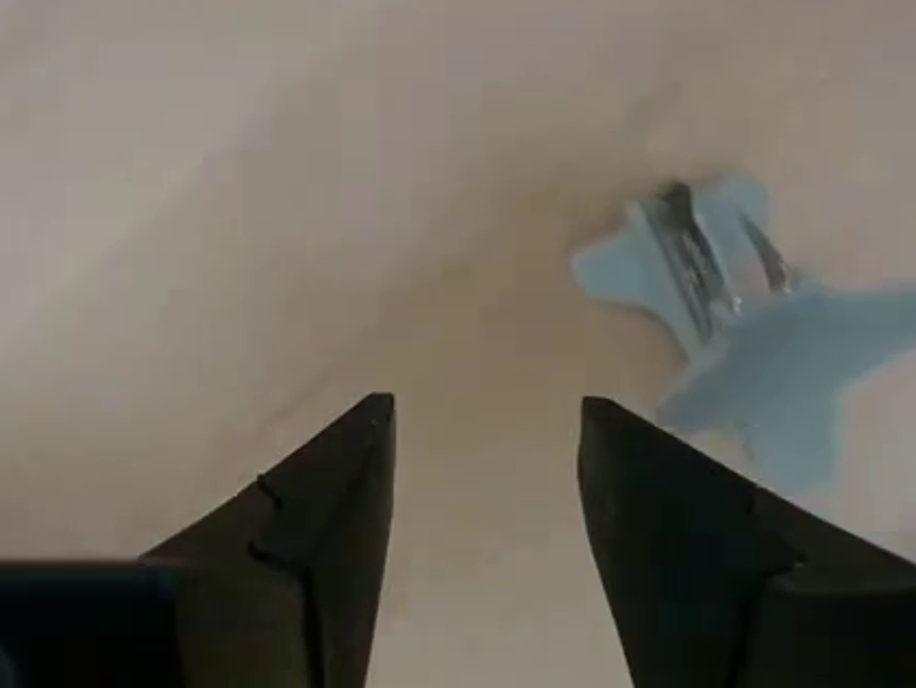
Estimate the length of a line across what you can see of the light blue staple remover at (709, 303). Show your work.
Real size ≈ 5.5 cm
Opposite edges: (599, 237), (847, 386)
Apparent size = √((847 - 599)² + (386 - 237)²) = 289 px
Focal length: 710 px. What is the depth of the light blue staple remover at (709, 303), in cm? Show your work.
Depth = focal length · real size / apparent size = 710 · 5.5 / 289 = 13.5 cm
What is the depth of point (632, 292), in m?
0.134
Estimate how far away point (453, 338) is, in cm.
13.9
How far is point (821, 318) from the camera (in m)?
0.130
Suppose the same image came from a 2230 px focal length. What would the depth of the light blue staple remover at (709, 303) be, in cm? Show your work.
Depth = focal length · real size / apparent size = 2230 · 5.5 / 289 = 42.4 cm
